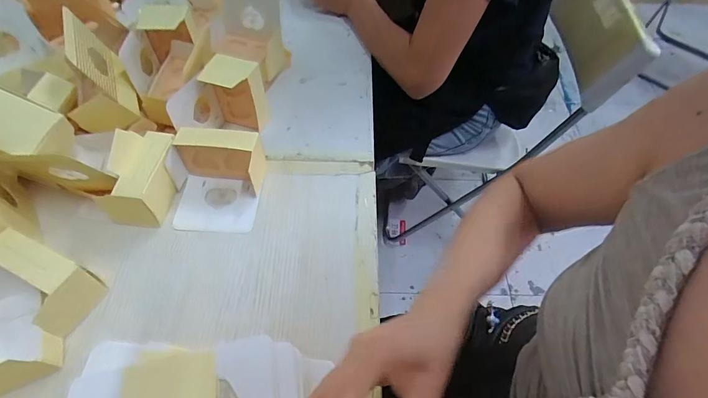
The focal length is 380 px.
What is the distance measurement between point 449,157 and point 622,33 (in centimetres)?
41.9

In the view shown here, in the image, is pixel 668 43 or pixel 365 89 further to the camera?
pixel 668 43

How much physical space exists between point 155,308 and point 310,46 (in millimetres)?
490

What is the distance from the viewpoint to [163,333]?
0.378 meters

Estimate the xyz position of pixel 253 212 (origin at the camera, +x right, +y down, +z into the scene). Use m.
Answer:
(-0.121, 0.017, 0.458)

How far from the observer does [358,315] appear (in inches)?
15.64

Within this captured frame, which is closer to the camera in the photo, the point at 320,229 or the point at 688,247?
the point at 688,247

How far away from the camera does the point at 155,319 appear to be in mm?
386

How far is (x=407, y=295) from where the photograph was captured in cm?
117.2

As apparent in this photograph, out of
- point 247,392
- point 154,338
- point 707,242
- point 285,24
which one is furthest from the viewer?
point 285,24

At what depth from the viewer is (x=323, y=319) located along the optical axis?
39.4cm

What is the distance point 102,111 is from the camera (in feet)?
1.517

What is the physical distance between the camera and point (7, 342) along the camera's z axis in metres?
0.361

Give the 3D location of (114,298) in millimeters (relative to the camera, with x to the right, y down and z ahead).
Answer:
(-252, 104, 400)

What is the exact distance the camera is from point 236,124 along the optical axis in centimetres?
55.7

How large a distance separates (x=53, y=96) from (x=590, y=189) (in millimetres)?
601

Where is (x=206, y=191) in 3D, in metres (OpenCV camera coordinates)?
(-0.188, -0.010, 0.482)

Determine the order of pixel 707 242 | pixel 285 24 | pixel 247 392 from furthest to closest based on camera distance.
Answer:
pixel 285 24 > pixel 247 392 > pixel 707 242

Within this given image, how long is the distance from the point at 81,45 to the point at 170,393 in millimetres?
389

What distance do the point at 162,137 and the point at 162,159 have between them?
0.035 meters

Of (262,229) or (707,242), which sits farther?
(262,229)

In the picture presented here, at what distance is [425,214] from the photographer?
4.305 ft

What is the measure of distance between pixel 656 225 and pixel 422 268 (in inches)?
40.56
